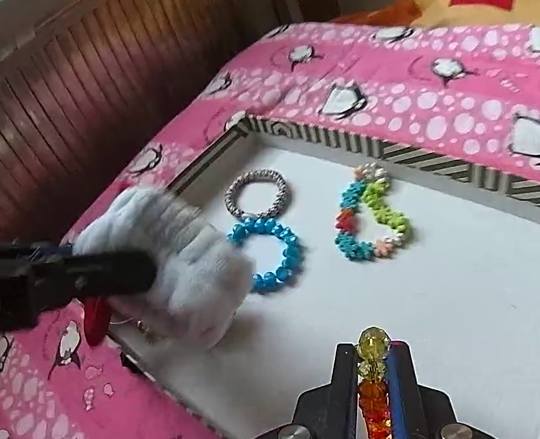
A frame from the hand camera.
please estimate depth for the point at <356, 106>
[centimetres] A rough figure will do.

38 cm

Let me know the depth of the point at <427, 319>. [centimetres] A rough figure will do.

22 cm

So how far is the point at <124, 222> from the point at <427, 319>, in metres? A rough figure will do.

0.18 m

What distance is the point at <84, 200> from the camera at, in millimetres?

568 mm

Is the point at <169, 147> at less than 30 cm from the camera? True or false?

false

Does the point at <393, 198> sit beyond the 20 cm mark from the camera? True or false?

true

